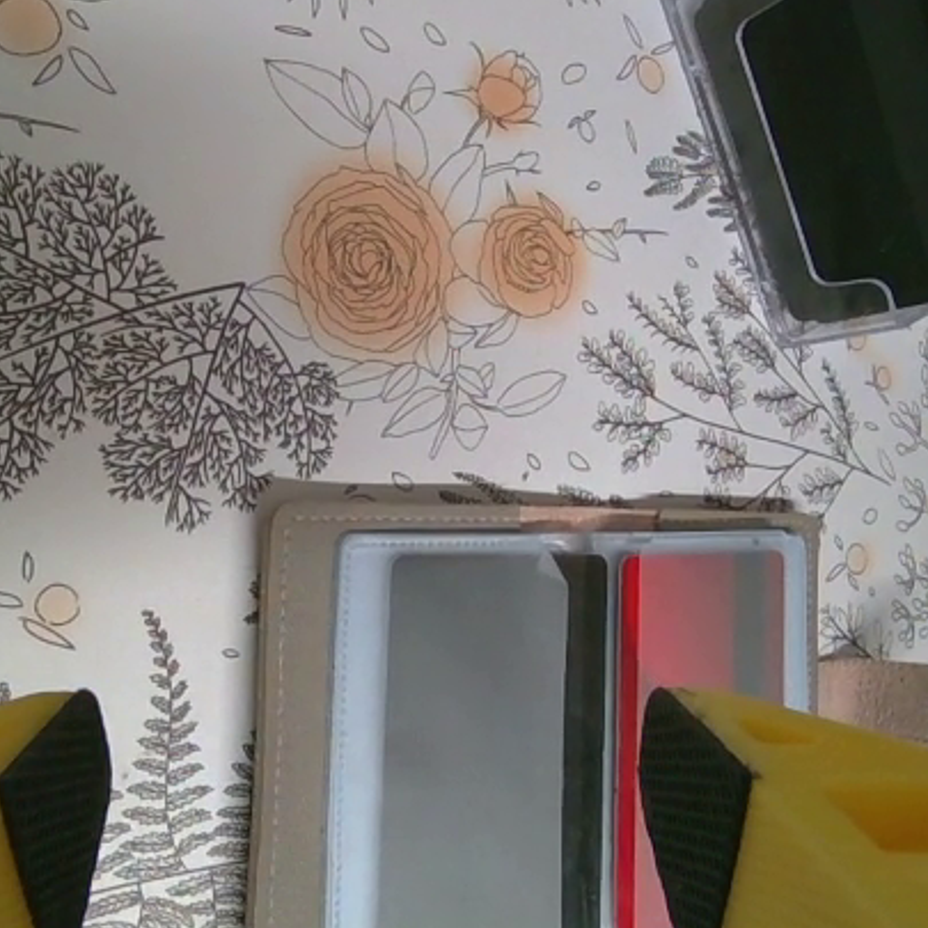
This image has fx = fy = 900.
- approach-axis distance from fingertips to the red card at (674,638): 3.7 inches.
- L/R of the red card at (674,638) w.r.t. gripper: Right.
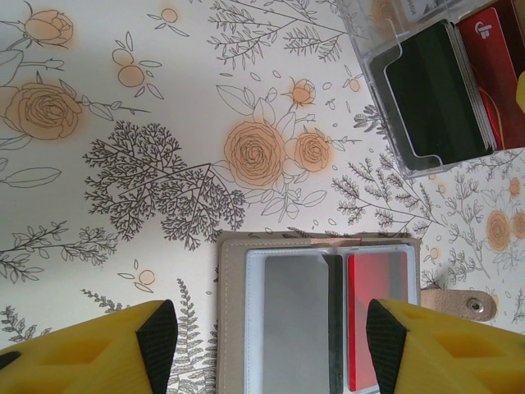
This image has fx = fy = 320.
- approach-axis distance from fingertips to the grey card at (295,323): 2.5 inches.
- L/R of the grey card at (295,323) w.r.t. gripper: Right.
